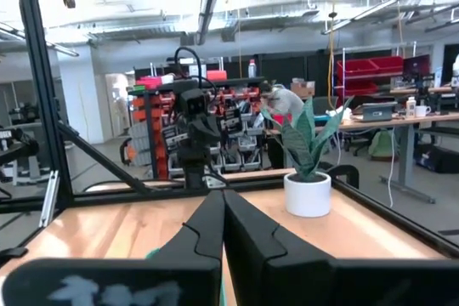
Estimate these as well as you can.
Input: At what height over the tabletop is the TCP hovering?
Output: The tips are 9.4 inches up.
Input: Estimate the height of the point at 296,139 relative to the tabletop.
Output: Its height is 6.4 inches.
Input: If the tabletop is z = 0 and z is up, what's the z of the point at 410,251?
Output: It's 0.0 inches up.
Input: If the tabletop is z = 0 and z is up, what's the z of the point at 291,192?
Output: Its height is 1.8 inches.
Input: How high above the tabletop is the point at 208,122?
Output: It's 8.2 inches up.
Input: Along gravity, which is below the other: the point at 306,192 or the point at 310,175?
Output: The point at 306,192 is lower.
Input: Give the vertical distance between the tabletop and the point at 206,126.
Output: Its height is 7.8 inches.
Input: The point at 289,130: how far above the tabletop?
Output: Its height is 7.1 inches.
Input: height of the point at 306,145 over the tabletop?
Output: It's 5.8 inches up.
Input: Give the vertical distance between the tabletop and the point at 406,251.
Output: Its height is 0.0 inches.
